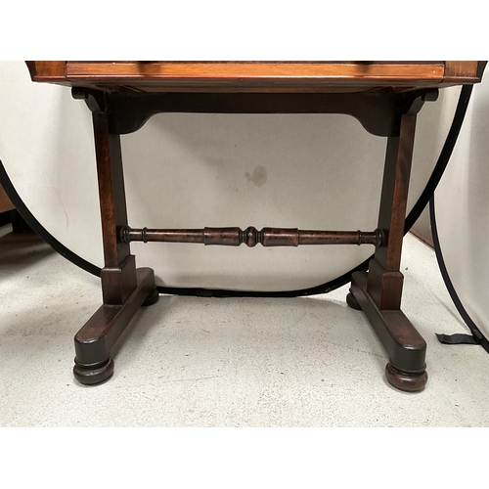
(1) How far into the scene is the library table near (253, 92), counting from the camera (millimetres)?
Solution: 1511 mm.
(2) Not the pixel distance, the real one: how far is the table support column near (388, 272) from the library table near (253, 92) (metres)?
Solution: 0.474 m.
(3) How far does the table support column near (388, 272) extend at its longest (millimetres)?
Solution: 589 mm.
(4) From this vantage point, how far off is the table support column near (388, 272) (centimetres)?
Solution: 152.5 cm.
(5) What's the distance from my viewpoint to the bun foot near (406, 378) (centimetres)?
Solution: 138.2 cm.
